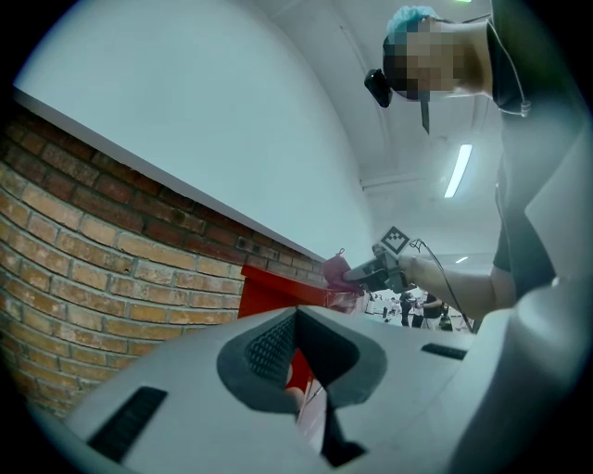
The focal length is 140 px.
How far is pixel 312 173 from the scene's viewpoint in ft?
2.461

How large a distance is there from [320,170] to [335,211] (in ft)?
1.136

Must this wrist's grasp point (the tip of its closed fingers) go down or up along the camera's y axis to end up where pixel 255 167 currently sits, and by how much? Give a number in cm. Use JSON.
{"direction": "up", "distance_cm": 27.9}

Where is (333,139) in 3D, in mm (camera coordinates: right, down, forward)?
(331, -898, 1120)

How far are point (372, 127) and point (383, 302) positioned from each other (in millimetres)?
4049

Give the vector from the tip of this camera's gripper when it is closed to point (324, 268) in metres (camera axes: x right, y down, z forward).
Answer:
(0.069, 0.038, 0.269)

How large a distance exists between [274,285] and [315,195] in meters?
0.640

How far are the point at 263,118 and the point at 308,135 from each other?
1.254 feet

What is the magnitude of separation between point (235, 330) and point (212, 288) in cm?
44.8

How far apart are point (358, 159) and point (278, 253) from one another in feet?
6.964

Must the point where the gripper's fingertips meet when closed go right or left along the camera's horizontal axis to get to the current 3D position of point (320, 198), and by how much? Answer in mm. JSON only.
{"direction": "right", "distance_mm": 130}

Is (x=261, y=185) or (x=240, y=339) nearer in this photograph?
(x=240, y=339)

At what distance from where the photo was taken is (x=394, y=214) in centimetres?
261.6

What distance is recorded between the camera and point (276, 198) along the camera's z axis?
1.657 feet

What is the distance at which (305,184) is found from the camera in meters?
0.681

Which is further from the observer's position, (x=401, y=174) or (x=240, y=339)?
(x=401, y=174)

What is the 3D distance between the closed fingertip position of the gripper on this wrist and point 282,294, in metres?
0.137

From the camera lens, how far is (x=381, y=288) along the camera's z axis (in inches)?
12.65

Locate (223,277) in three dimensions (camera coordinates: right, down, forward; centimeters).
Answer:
(-26.3, 14.8, 45.8)

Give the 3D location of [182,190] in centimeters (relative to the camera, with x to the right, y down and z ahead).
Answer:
(-28.7, -11.6, 28.5)

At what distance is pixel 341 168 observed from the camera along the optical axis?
125.4cm

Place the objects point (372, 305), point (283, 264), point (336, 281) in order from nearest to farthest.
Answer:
point (336, 281) < point (283, 264) < point (372, 305)

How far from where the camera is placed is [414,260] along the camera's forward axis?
279 millimetres

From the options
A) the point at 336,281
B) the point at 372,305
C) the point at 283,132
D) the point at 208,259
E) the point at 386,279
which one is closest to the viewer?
the point at 386,279

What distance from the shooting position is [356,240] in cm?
165.4

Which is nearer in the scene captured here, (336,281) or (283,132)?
(336,281)

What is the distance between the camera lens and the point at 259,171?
0.434 meters
